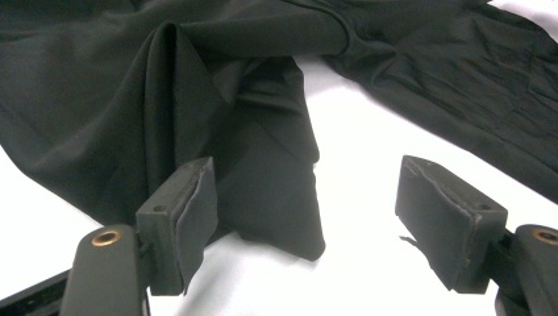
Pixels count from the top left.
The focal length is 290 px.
Of the point at [400, 281] and the point at [165, 248], nearest the camera position is the point at [165, 248].
The point at [400, 281] lies at a distance from the point at [396, 282] of about 0.2 cm.
The range from the camera to the point at [396, 282] is 13.2 cm.
